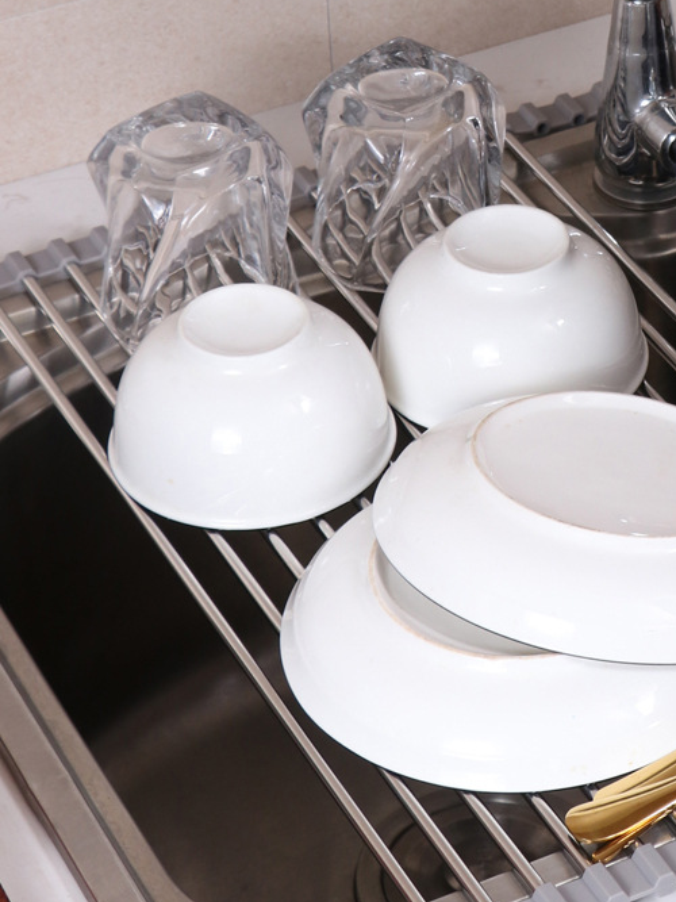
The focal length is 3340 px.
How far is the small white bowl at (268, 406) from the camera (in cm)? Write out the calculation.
Edge pixels: (113, 423), (395, 423)
Real size ≈ 11.0 cm
Apparent size = 395 - 113 = 282 px
Distance from the camera = focal length × real size / apparent size = 3340 × 11.0 / 282 = 130.3 cm
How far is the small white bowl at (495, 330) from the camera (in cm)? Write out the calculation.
Edge pixels: (375, 345), (647, 345)
Real size ≈ 10.9 cm
Apparent size = 647 - 375 = 272 px
Distance from the camera = focal length × real size / apparent size = 3340 × 10.9 / 272 = 133.8 cm
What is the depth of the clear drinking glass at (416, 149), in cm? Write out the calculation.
Edge pixels: (385, 43), (385, 289)
Real size ≈ 10.8 cm
Apparent size = 289 - 43 = 246 px
Distance from the camera = focal length × real size / apparent size = 3340 × 10.8 / 246 = 146.6 cm
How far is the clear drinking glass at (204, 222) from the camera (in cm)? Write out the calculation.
Edge pixels: (133, 117), (133, 350)
Real size ≈ 10.0 cm
Apparent size = 350 - 117 = 233 px
Distance from the camera = focal length × real size / apparent size = 3340 × 10.0 / 233 = 143.3 cm
